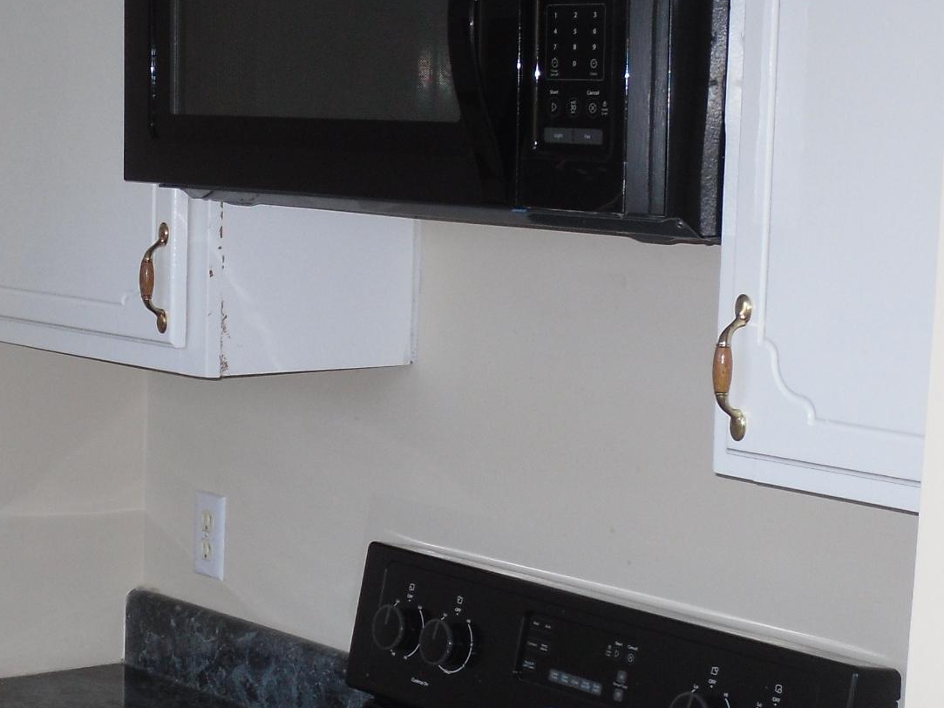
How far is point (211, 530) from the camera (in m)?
3.218
